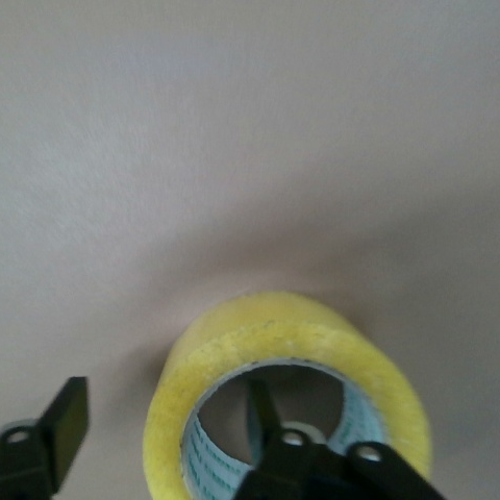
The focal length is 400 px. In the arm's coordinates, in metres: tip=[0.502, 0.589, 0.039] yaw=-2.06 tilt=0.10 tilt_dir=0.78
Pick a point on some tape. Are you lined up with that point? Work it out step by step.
Tape: pixel (269, 328)
Spot straight below the gripper: (169, 398)
Error right in the image ≈ 0.039 m
Error up in the image ≈ 0.033 m
Image right, in the arm's axes = (cos(yaw), sin(yaw)) = (cos(-2.06), sin(-2.06)) = (-0.470, -0.883)
Image up, in the arm's axes = (-sin(yaw), cos(yaw)) = (0.883, -0.470)
Move = error right * image right + error up * image up = 0.039 * (-0.470, -0.883) + 0.033 * (0.883, -0.470) = (0.011, -0.050) m
Goal = tip + move = (0.502, 0.589) + (0.011, -0.050) = (0.513, 0.539) m
Distance to move = sqrt(0.011^2 + (-0.050)^2) = 0.051 m
Lined up (within 0.02 m)? 0.051 >= 0.02, so no
